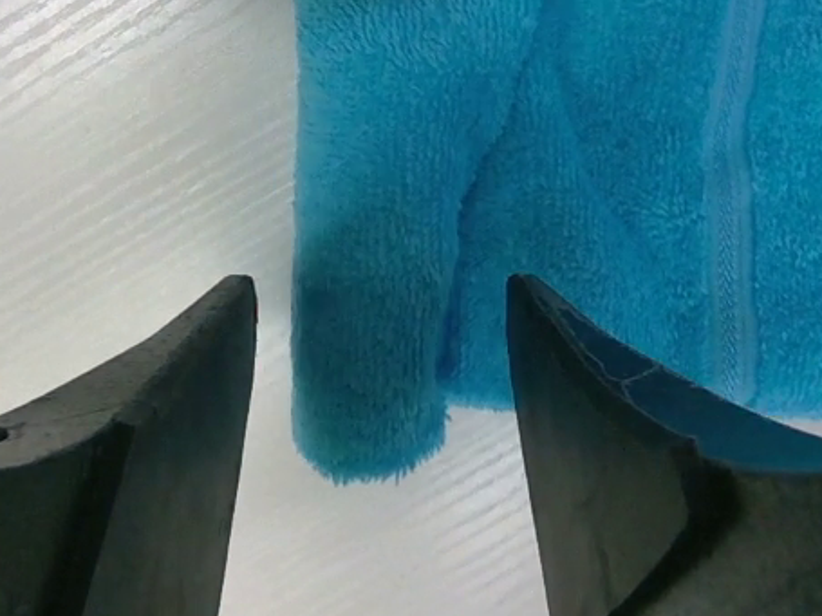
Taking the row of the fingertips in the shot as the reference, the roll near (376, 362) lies below it.
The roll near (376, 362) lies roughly 1.6 centimeters from the fingertips.
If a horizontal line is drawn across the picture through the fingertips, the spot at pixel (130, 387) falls below it.
